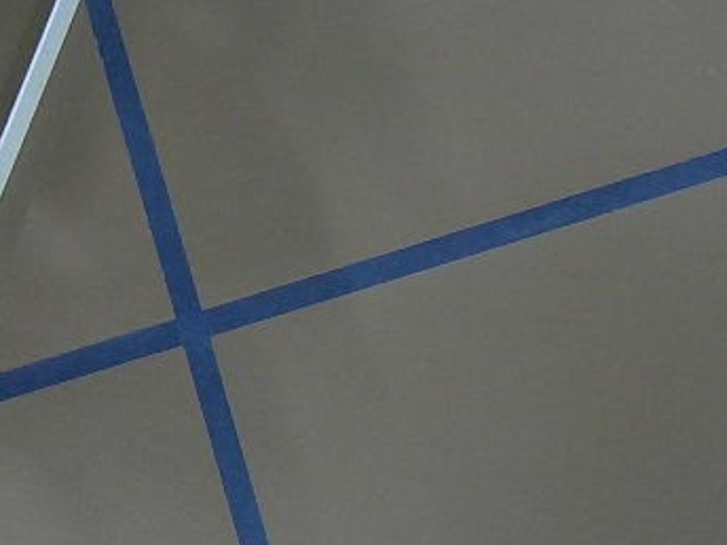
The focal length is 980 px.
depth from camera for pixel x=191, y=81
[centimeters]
Around 36.5cm.
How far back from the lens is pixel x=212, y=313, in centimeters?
The camera is 36.4cm from pixel x=212, y=313.
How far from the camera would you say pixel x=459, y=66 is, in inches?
Looks like 13.9in.
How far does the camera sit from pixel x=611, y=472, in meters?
Estimated at 0.347m.
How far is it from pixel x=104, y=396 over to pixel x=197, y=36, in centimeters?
Around 13.5cm, point to point.
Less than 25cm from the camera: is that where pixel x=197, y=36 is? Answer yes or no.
No
